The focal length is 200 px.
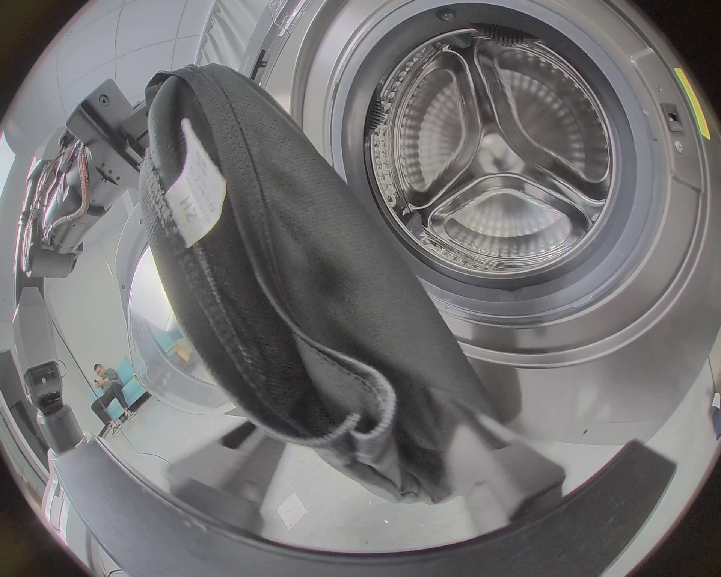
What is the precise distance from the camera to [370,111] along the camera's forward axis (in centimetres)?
19.4

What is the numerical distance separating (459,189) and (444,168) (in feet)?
0.197

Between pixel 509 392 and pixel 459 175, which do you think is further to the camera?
pixel 459 175

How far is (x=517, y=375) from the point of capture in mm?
202

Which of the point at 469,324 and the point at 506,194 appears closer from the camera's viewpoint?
the point at 469,324

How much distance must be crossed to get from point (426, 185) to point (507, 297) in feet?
1.214

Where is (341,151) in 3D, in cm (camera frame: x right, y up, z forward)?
(-2.3, 16.3, 20.5)

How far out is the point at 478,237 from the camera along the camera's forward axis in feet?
1.378

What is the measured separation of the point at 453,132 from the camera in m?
0.325

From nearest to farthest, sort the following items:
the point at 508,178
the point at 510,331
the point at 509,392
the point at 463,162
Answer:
the point at 510,331 < the point at 509,392 < the point at 508,178 < the point at 463,162

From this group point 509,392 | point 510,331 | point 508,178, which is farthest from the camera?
point 508,178

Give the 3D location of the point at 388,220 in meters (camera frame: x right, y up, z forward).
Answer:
(0.044, 0.105, 0.295)

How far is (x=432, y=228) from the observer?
0.497 m

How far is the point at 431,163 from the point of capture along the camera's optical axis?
15.92 inches

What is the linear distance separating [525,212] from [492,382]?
13.81 inches

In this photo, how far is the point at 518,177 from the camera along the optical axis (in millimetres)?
293

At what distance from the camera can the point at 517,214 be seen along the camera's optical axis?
33.8 cm

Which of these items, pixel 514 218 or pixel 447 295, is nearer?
pixel 447 295

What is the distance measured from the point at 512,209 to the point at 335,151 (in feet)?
1.257

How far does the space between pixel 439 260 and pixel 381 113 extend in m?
0.229

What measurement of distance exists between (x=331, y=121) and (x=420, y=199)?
13.93 inches

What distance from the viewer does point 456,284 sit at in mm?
260

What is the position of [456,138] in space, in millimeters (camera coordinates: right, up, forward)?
(206, 321, 328)
